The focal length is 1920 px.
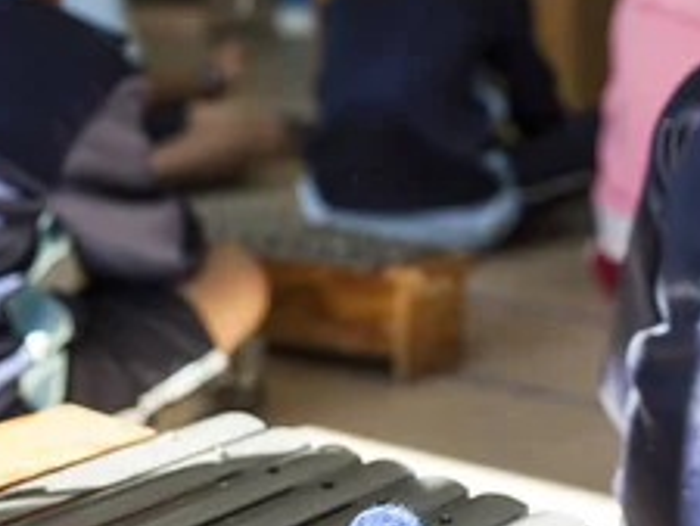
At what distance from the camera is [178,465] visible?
5.80ft

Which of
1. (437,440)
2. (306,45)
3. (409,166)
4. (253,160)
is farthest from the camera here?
(306,45)

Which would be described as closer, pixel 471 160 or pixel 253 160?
pixel 471 160

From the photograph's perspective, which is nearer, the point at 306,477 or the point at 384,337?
the point at 306,477

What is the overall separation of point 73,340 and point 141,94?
1.07 feet

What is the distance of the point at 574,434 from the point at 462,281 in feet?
1.70

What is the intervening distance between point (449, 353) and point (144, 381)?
3.10 feet

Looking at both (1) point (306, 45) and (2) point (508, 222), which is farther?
(1) point (306, 45)

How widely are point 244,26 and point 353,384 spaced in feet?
21.6

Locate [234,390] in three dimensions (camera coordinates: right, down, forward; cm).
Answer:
(-18, 20, 305)

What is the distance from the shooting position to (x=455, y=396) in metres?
3.25

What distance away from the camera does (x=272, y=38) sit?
9362 mm

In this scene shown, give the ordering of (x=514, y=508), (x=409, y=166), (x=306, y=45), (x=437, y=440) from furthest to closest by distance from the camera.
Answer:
1. (x=306, y=45)
2. (x=409, y=166)
3. (x=437, y=440)
4. (x=514, y=508)

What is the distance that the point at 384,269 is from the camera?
10.9 feet

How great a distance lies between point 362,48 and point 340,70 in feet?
0.28

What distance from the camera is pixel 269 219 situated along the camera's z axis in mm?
3803

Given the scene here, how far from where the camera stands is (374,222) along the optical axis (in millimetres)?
4148

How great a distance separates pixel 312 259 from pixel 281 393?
0.89ft

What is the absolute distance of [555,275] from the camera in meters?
4.17

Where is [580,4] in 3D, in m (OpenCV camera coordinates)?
(0.73, -0.82, 6.02)

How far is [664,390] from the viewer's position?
176 centimetres

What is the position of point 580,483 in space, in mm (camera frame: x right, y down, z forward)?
(329, 315, 2757)

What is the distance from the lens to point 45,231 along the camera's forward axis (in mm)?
2407
